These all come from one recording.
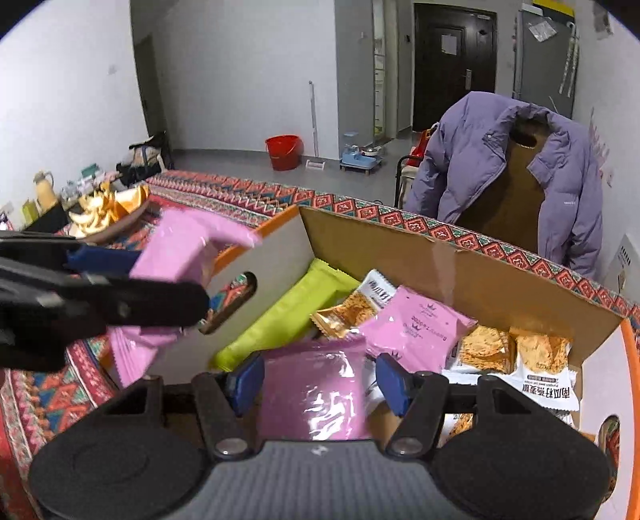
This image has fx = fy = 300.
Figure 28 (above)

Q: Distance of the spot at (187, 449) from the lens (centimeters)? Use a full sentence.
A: From the viewpoint of this photo, the spot at (187, 449) is 5.1 cm away.
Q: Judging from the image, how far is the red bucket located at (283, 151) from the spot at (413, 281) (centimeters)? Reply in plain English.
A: Straight-line distance, the red bucket located at (283, 151) to the spot at (413, 281): 262.3 cm.
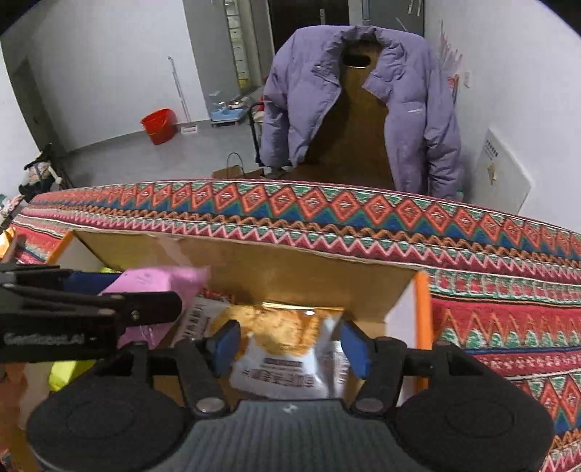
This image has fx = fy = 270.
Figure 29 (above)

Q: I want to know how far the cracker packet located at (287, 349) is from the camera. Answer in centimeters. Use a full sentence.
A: The distance between the lens and the cracker packet located at (287, 349) is 16.8 cm.
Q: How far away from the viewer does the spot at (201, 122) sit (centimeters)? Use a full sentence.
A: The range from the camera to the spot at (201, 122) is 231.9 cm.
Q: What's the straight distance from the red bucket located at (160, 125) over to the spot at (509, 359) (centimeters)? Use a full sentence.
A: The distance from the red bucket located at (160, 125) to the spot at (509, 359) is 284.7 cm.
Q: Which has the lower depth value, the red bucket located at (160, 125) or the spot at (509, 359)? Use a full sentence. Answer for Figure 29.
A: Between the spot at (509, 359) and the red bucket located at (160, 125), the nearer to the camera turns out to be the spot at (509, 359).
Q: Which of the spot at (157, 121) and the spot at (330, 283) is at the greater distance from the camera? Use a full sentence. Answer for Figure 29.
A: As for the spot at (157, 121) and the spot at (330, 283), the farther away is the spot at (157, 121).
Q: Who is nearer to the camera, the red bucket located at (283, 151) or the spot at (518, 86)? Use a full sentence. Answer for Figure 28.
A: Between the red bucket located at (283, 151) and the spot at (518, 86), the one more in the foreground is the spot at (518, 86).
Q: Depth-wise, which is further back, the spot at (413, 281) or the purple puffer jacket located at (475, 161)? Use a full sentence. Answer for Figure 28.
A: Of the spot at (413, 281) and the purple puffer jacket located at (475, 161), the one with the larger depth is the purple puffer jacket located at (475, 161).
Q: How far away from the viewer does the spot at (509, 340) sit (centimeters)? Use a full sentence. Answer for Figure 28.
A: The camera is separated from the spot at (509, 340) by 20.7 cm.
